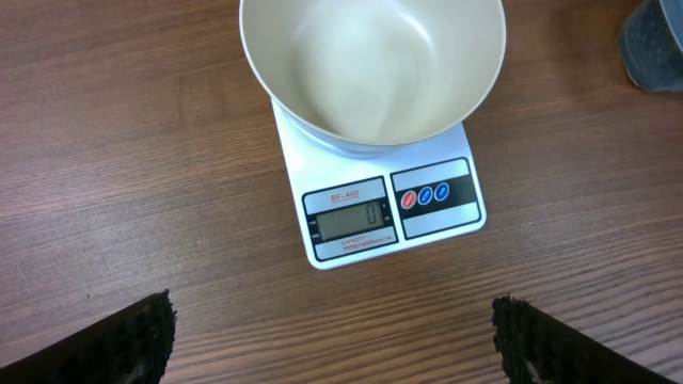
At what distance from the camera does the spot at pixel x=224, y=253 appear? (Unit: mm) 282 mm
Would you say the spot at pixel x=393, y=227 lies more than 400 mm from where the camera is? nope
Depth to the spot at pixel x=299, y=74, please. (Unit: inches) 10.6 in
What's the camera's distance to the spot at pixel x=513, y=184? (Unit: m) 0.311 m
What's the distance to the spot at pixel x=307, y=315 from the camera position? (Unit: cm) 27.9 cm
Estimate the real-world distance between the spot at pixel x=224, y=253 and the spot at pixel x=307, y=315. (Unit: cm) 8.4 cm
